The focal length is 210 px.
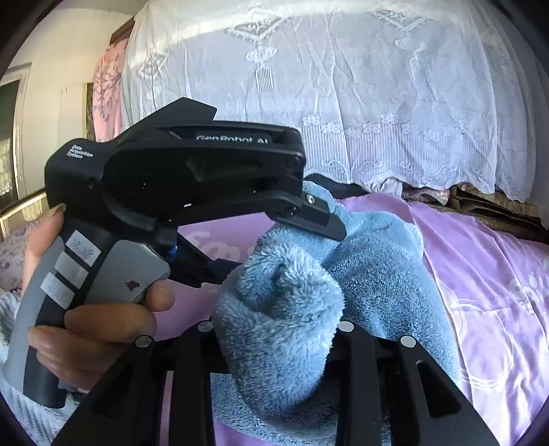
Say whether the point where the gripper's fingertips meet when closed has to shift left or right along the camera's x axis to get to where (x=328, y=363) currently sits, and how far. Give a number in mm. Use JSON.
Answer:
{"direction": "right", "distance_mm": 19}

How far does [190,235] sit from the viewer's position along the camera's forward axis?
33.3 cm

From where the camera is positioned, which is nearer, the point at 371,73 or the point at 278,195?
the point at 278,195

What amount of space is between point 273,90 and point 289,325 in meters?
0.628

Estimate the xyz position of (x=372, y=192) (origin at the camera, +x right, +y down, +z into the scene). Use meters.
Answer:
(0.265, -0.113, 0.532)

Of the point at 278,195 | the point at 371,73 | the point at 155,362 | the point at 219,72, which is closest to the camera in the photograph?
the point at 155,362

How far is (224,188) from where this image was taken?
82mm

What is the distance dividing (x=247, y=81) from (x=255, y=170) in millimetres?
621

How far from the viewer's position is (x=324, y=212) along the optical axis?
4.47 inches

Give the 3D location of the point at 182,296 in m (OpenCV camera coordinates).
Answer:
(-0.103, 0.069, 0.215)

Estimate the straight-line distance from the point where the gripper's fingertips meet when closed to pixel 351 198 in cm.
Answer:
43.7

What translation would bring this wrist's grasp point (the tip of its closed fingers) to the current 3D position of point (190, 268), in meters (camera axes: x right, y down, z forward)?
(-0.063, -0.012, 0.017)

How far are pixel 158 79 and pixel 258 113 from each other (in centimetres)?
46.2

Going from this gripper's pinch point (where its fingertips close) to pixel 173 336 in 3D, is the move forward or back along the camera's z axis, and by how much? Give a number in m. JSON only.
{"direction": "forward", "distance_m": 0.041}

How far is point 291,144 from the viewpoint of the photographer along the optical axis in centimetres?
7.6

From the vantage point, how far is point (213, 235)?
33.5 cm

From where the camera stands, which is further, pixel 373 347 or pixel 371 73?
pixel 371 73

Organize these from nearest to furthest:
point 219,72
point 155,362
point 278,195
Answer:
1. point 155,362
2. point 278,195
3. point 219,72

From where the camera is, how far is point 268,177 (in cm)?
8.3

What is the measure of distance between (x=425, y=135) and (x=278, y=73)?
0.436 metres

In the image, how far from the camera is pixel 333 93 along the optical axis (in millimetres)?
468

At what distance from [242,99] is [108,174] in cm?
62.1

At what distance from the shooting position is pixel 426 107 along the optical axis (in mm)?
368

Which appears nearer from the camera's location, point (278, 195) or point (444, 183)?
point (278, 195)

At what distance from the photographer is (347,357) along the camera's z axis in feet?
0.204

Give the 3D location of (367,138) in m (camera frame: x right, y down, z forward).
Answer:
(0.244, -0.252, 0.484)

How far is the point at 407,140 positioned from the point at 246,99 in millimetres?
470
